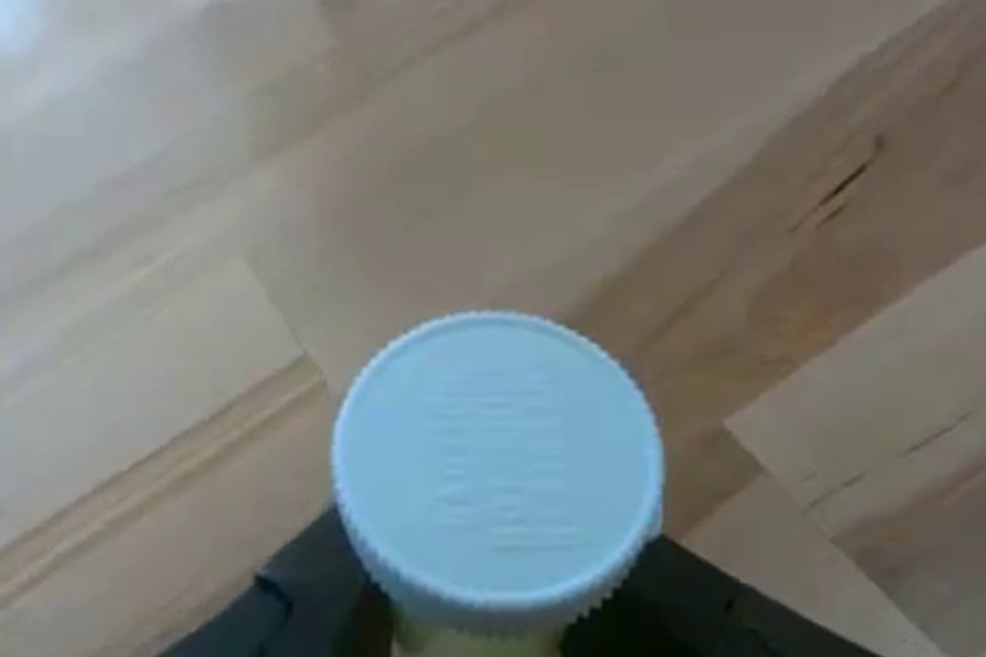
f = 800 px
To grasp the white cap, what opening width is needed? Around 28 mm.
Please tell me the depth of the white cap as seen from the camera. Around 70 mm.
